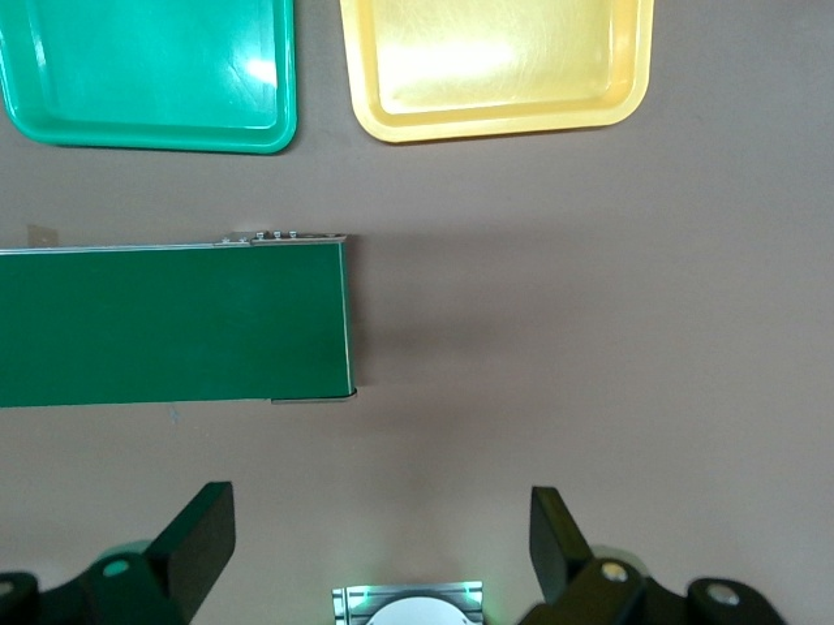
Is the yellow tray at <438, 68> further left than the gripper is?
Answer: no
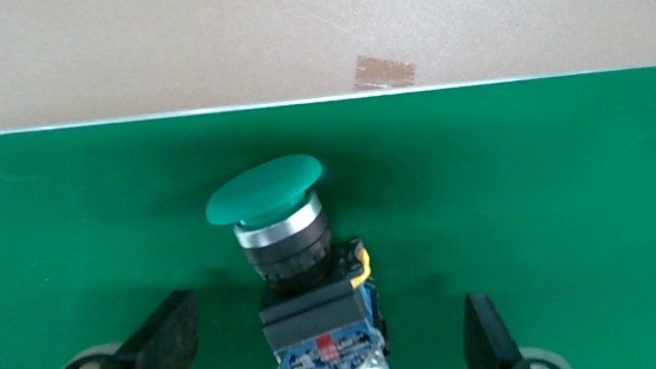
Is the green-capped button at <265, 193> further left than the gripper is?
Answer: yes
